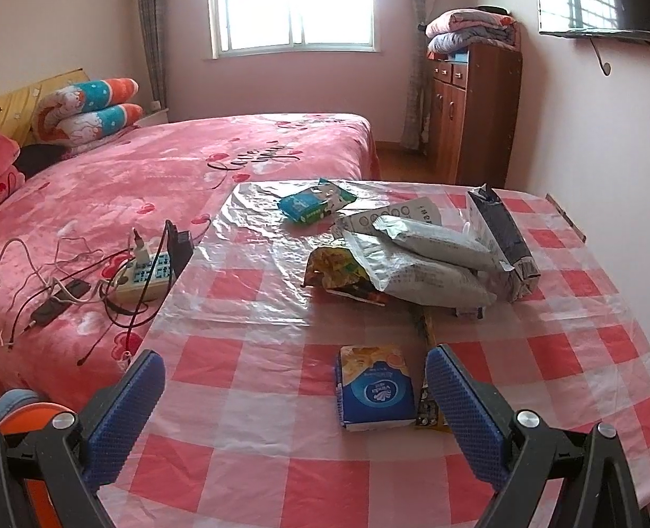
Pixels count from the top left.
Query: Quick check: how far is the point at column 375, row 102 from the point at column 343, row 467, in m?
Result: Best guess: 2.683 m.
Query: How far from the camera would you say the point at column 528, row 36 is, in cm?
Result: About 103.8 cm.
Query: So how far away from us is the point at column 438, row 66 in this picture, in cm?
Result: It's 179.5 cm away.
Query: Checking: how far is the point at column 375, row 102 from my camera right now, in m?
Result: 2.411 m.
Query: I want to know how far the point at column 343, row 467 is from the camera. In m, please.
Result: It's about 0.194 m away.
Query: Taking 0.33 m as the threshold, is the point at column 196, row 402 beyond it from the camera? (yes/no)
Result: no
